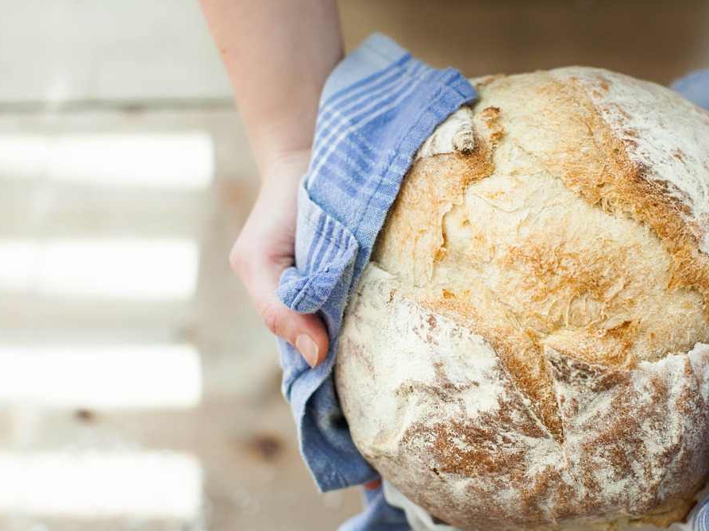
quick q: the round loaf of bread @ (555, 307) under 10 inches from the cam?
No

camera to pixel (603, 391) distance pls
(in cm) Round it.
~59 centimeters

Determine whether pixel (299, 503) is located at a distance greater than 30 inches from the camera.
Yes

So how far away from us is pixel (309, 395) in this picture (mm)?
~659 millimeters

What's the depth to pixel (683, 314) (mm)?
~607 millimeters

